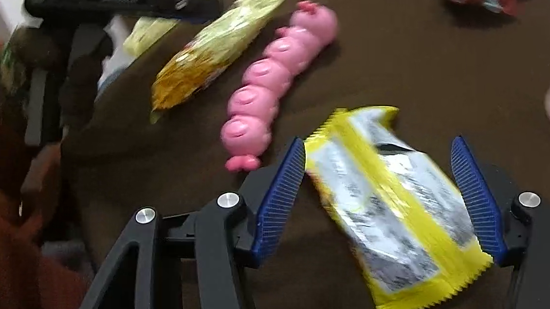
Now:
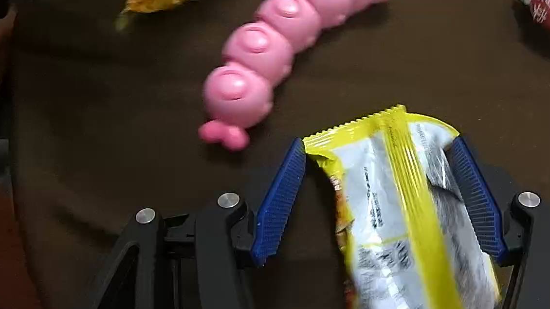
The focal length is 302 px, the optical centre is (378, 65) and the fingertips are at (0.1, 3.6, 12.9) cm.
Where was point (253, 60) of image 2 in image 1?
[247, 109]
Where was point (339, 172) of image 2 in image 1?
[311, 165]
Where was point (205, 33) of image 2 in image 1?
[216, 109]
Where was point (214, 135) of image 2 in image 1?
[237, 164]
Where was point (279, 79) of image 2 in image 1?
[271, 117]
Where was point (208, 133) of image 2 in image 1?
[232, 165]
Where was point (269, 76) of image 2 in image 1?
[262, 116]
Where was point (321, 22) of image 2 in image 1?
[290, 71]
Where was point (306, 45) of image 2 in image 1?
[284, 89]
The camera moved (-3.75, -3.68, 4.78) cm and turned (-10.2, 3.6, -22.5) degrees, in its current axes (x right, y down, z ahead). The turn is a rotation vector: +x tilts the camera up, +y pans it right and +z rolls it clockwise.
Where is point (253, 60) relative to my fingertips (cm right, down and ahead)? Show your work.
Same point in image 1: (247, 109)
Lens distortion: small
With the camera's turn undone = (247, 109) rotated by (10.2, -3.6, 22.5) degrees = (227, -2)
Disparity in y = -2 − 60 = -62 px
Pixels from centre = -2 − 65 = -67 px
Depth = (focal length × move down − pixels from centre × move ahead) / disparity = (302 × (-3.68) − (-67) × 4.78) / (-62) = (-1111.36 − (-320.26)) / (-62) = -791.1 / (-62) = 12.8 cm
Right of the camera ≈ -5.6 cm
Down from the camera ≈ -0.2 cm
From the fingertips = (right, down, depth) − fingertips = (-5.6, -0.2, 12.8) − (0.1, 3.6, 12.9) = (-5.7, -3.8, -0.1) cm
Between the fingers? no
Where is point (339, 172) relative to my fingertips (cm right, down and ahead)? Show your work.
Same point in image 1: (311, 165)
Lens distortion: small
With the camera's turn undone = (311, 165) rotated by (10.2, -3.6, 22.5) degrees = (271, 75)
Disparity in y = 75 − 172 = -97 px
Pixels from centre = 75 − 65 = 10 px
Depth = (focal length × move down − pixels from centre × move ahead) / disparity = (302 × (-3.68) − 10 × 4.78) / (-97) = (-1111.36 − 47.8) / (-97) = -1159.16 / (-97) = 12.0 cm
Right of the camera ≈ -1.6 cm
Down from the camera ≈ 4.5 cm
From the fingertips = (right, down, depth) − fingertips = (-1.6, 4.5, 12.0) − (0.1, 3.6, 12.9) = (-1.7, 0.9, -0.9) cm
Between the fingers? yes
